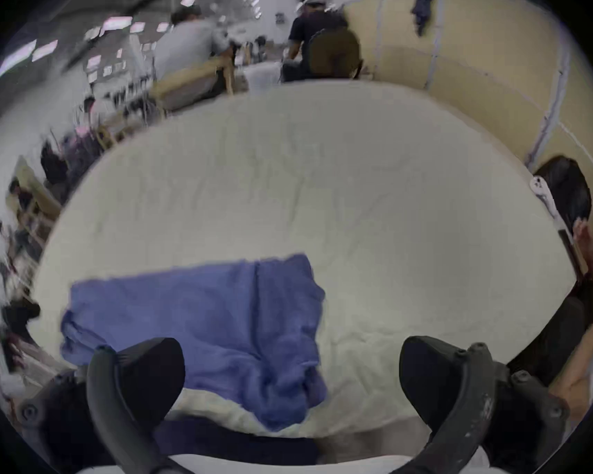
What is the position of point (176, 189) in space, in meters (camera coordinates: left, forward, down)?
(0.273, 0.387, -0.110)

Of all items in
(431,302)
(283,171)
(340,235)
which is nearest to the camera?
(431,302)

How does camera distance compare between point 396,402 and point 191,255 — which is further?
point 191,255

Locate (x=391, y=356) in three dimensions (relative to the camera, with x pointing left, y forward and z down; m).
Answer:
(-0.099, 0.164, 0.122)

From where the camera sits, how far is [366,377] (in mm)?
156

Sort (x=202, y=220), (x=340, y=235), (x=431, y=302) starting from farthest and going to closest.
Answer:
1. (x=202, y=220)
2. (x=340, y=235)
3. (x=431, y=302)

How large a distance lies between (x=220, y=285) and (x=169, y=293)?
84 mm

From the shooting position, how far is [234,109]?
0.70 m

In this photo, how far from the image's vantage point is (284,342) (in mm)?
183

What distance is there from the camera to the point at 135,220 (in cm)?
35.7

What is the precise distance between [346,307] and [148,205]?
18.35 inches

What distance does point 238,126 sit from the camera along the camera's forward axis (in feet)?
1.79

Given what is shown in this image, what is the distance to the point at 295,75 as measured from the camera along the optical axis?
1.17 metres

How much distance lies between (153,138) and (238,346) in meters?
1.07

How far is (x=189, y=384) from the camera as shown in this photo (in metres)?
0.16

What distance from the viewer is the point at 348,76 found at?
1.18 m

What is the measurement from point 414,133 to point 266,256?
1.598 ft

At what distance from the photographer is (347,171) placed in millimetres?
333

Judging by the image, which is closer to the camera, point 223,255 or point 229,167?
point 223,255

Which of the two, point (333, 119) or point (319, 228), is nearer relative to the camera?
point (319, 228)

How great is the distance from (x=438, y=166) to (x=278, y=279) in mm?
388

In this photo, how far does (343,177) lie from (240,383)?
1.091ft

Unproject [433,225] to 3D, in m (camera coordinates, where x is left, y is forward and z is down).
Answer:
(-0.202, 0.246, -0.018)
